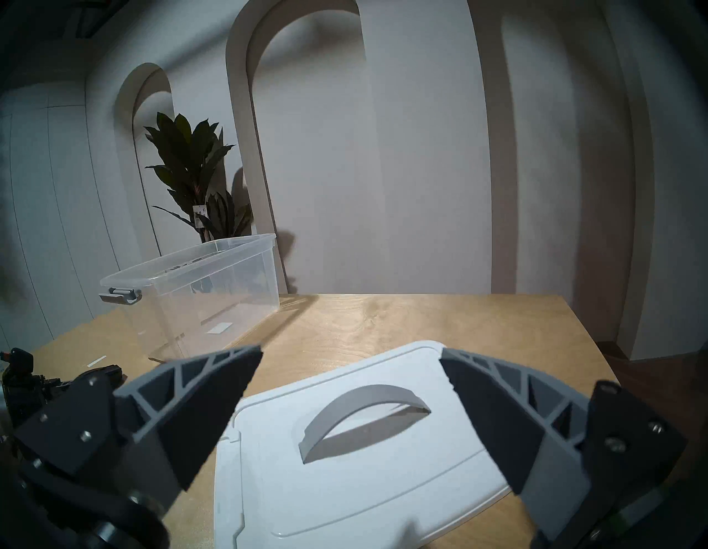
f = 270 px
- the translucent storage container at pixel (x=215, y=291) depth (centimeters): 42
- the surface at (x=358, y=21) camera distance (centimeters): 122
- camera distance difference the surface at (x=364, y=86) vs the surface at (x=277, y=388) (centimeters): 101
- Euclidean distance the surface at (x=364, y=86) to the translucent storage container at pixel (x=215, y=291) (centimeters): 139
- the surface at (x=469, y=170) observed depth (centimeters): 116
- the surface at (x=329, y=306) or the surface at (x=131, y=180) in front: surface at (x=329, y=306)
